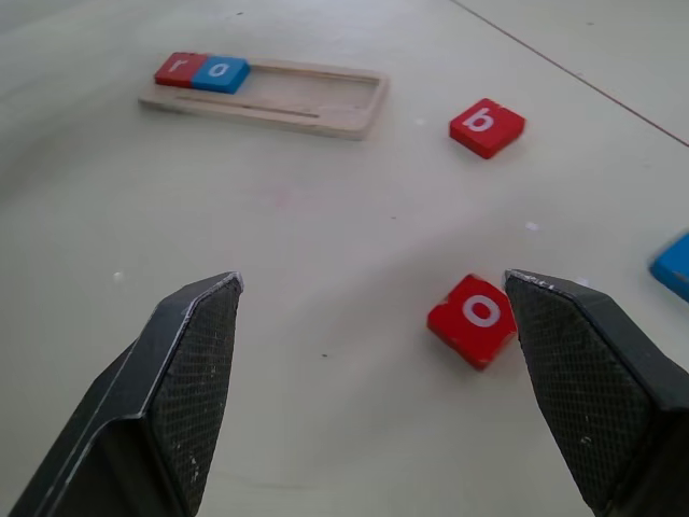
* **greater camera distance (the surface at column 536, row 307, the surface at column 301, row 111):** The surface at column 301, row 111
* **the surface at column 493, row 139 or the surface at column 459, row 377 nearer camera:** The surface at column 459, row 377
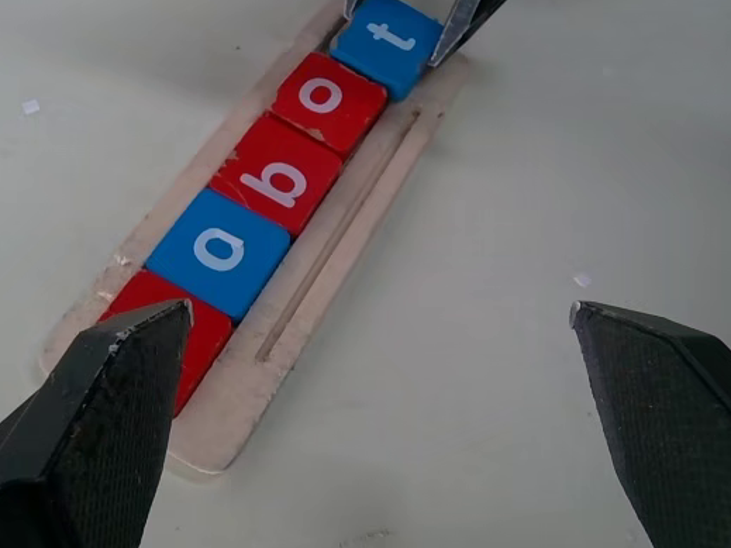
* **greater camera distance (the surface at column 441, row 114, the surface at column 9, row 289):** The surface at column 441, row 114
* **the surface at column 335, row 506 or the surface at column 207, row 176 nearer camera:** The surface at column 335, row 506
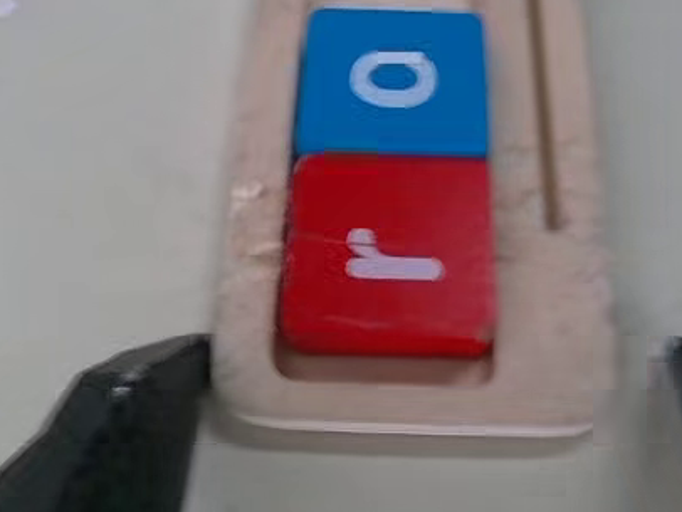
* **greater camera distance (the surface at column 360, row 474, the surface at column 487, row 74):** The surface at column 487, row 74
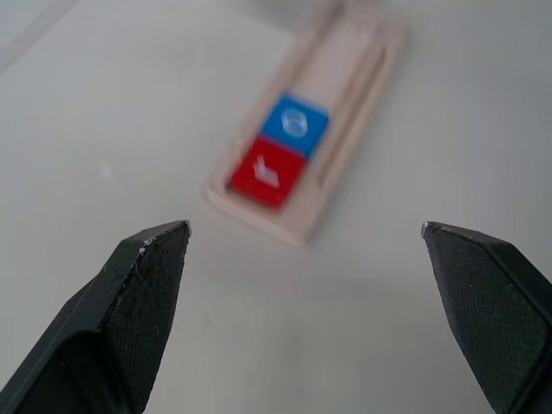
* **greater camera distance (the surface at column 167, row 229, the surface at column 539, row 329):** The surface at column 167, row 229
